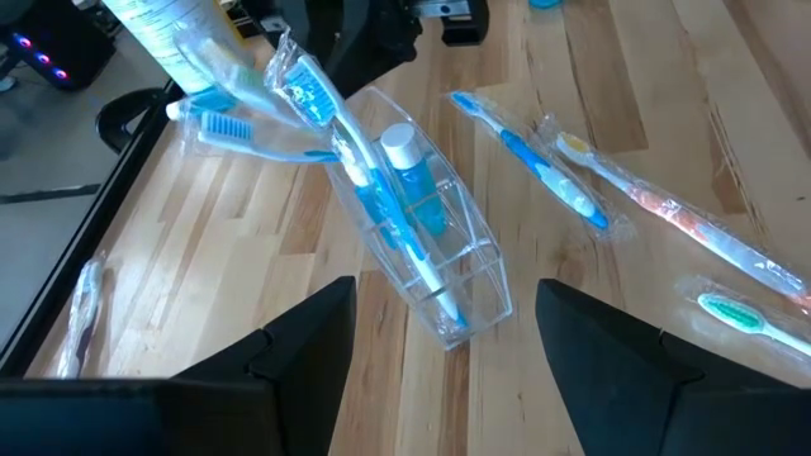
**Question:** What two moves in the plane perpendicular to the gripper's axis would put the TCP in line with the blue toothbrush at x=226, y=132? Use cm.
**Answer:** 11 centimeters to the left, 3 centimeters up.

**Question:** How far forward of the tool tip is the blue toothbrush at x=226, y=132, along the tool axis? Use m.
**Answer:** Approx. 0.13 meters.

